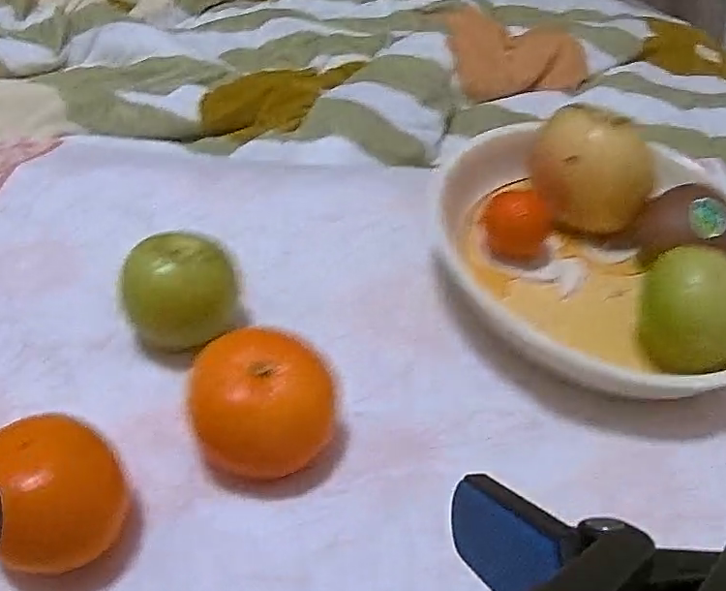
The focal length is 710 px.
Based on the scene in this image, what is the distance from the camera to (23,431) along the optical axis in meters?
0.22

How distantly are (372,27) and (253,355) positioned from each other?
81.7cm

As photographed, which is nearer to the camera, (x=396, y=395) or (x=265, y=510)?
(x=265, y=510)

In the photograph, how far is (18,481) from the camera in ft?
0.68

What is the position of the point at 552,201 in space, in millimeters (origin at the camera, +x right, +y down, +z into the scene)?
(100, -49, 369)

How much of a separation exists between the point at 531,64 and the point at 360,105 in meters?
0.30

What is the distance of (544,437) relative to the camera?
29.1cm

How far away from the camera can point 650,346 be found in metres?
0.31

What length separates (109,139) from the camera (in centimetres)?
76.7

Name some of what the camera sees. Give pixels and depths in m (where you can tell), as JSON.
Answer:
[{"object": "oranges", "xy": [49, 494], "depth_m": 0.208}, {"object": "bowl", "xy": [456, 217]}]

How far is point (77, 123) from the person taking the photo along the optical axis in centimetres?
76.1

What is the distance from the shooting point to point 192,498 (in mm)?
259

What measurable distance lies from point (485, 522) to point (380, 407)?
0.17 m

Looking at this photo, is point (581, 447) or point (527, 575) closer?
point (527, 575)

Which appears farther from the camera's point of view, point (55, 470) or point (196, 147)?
point (196, 147)

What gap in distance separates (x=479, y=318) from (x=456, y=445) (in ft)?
0.24

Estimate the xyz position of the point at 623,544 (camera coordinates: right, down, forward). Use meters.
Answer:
(0.037, 0.033, 0.091)

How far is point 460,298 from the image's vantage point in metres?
0.35
